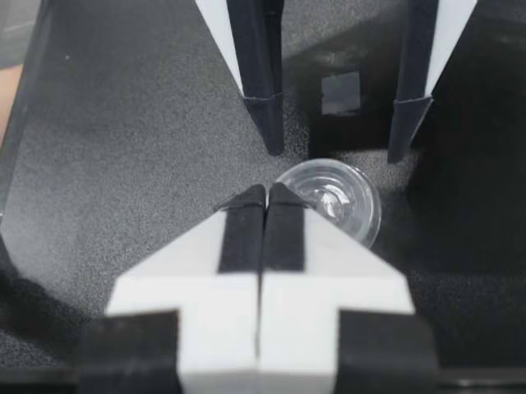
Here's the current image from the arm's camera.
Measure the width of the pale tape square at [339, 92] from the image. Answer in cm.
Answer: About 1.9 centimetres.
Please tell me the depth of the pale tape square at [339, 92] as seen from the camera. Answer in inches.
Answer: About 10.0 inches.
